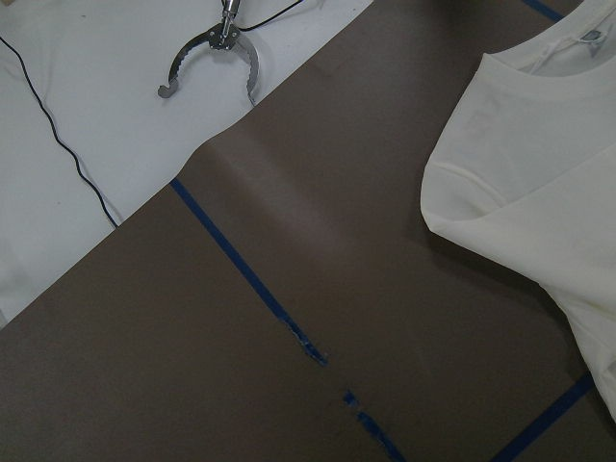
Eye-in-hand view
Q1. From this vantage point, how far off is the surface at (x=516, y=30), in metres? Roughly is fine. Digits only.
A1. 0.45

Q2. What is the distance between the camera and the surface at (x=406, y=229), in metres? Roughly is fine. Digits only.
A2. 0.41

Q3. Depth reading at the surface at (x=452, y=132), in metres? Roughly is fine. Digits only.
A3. 0.43

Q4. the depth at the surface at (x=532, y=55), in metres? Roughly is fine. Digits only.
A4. 0.43

